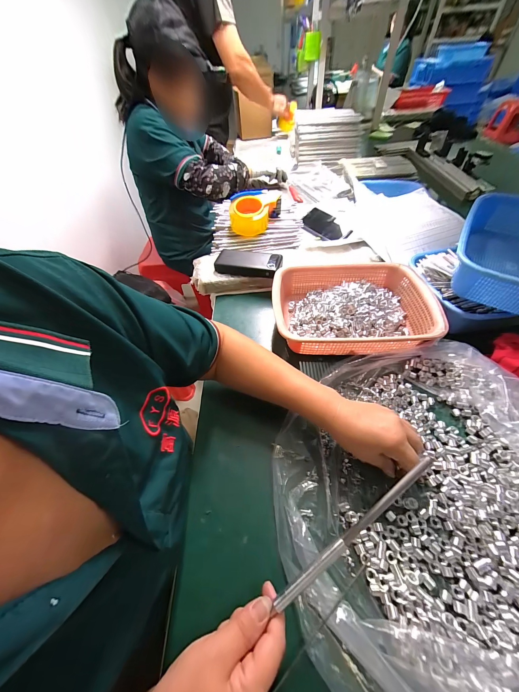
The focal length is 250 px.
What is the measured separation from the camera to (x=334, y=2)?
0.948m

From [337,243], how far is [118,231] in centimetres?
89.3

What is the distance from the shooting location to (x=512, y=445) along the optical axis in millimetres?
350

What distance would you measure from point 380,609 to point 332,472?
0.446ft

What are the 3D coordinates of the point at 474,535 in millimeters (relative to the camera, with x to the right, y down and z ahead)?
(254, 224, 296)

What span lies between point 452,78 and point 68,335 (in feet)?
8.623

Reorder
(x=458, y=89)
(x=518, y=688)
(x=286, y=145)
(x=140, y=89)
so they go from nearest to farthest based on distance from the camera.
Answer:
(x=518, y=688)
(x=140, y=89)
(x=286, y=145)
(x=458, y=89)

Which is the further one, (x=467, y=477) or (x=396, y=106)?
(x=396, y=106)

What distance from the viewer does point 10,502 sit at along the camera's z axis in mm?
139

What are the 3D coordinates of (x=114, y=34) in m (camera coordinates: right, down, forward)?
(-0.393, -0.844, 0.678)

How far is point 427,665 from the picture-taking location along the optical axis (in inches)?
9.33

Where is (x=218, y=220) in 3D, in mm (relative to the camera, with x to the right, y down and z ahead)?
(-114, -352, 704)

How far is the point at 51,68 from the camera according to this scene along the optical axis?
82.4 cm

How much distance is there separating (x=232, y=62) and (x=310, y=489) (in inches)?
56.02

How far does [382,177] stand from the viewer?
852mm

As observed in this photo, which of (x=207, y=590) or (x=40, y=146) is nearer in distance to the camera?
(x=207, y=590)

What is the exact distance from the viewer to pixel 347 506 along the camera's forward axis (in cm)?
32.4

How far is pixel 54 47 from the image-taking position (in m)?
0.799

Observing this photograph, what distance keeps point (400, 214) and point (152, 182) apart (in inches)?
31.48

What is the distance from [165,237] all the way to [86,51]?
1.737 feet

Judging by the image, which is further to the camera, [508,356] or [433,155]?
[433,155]

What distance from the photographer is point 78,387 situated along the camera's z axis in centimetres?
16.2

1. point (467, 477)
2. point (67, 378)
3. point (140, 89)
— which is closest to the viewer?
point (67, 378)
